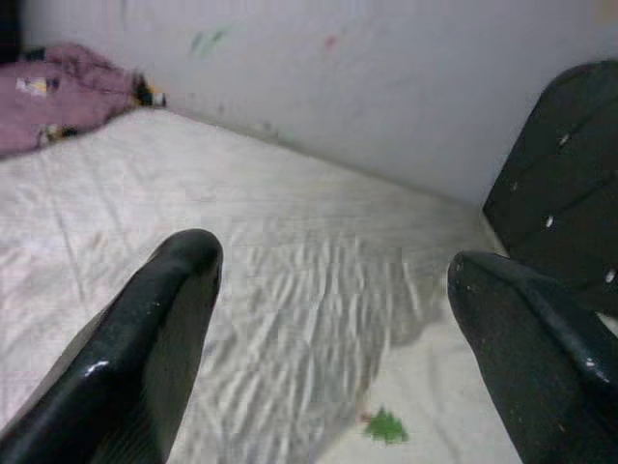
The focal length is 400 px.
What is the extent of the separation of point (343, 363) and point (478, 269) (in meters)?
0.574

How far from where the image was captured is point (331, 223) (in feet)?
3.339

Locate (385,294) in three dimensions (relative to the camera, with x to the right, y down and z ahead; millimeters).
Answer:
(154, 132, 817)

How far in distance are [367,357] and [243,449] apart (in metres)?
0.259

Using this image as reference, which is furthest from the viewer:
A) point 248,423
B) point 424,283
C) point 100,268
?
point 424,283

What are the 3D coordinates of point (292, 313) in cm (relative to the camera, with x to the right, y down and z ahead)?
(-3.5, 14.6, 69.1)

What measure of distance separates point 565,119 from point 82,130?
51.73 inches

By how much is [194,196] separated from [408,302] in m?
0.553

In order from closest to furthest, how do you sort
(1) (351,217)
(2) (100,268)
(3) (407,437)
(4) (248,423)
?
(3) (407,437)
(4) (248,423)
(2) (100,268)
(1) (351,217)

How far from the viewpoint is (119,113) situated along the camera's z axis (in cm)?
127.1

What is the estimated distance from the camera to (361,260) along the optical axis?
2.962 feet

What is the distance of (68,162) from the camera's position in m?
0.931

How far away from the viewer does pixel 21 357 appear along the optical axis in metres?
0.492

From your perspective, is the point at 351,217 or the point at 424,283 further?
the point at 351,217

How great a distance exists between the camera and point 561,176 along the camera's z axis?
38.36 inches

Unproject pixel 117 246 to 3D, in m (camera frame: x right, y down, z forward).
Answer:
(-0.357, 0.029, 0.717)

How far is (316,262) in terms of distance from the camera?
847 mm

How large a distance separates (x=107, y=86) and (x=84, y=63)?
0.470 feet

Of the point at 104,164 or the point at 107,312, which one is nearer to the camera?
the point at 107,312

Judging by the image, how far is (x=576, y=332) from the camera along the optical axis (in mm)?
61

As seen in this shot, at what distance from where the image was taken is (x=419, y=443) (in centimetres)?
39.2

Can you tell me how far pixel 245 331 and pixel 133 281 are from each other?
582mm

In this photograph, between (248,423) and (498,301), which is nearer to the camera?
(498,301)
